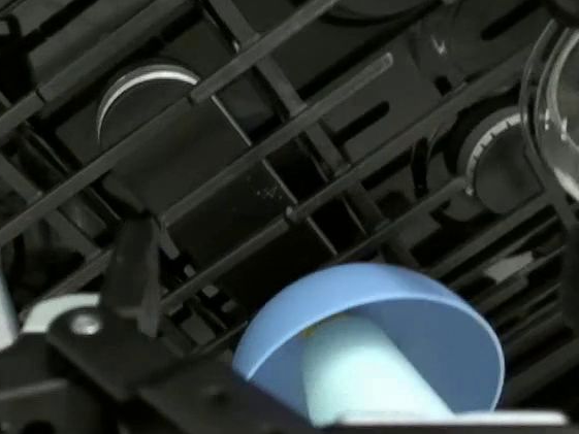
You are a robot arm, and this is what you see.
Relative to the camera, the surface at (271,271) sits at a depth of 50.5 centimetres.
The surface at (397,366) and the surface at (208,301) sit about 13.4 centimetres from each other.
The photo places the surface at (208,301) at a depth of 50.1 centimetres.
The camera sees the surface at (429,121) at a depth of 45.2 centimetres.
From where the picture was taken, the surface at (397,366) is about 43.3 centimetres away.
